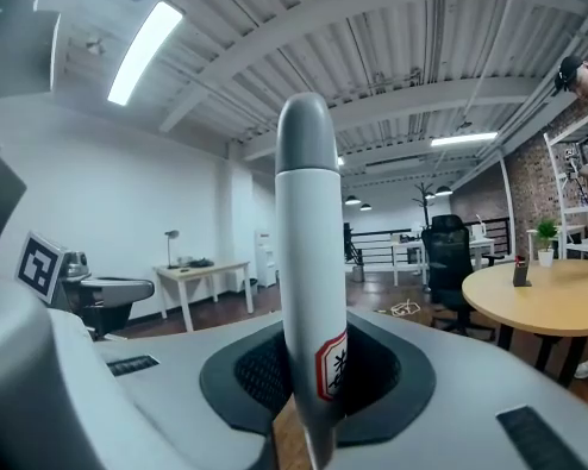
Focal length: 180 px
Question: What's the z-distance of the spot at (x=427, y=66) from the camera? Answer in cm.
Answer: From where the picture was taken, the spot at (x=427, y=66) is about 147.0 cm away.

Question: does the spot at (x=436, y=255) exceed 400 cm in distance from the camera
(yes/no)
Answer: no

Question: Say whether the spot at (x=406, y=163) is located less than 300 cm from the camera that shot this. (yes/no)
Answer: no

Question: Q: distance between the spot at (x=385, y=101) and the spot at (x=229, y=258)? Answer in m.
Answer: distance from the spot at (x=385, y=101) to the spot at (x=229, y=258) is roughly 4.330 m

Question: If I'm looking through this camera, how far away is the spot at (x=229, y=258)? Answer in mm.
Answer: The spot at (x=229, y=258) is at a depth of 3971 mm.

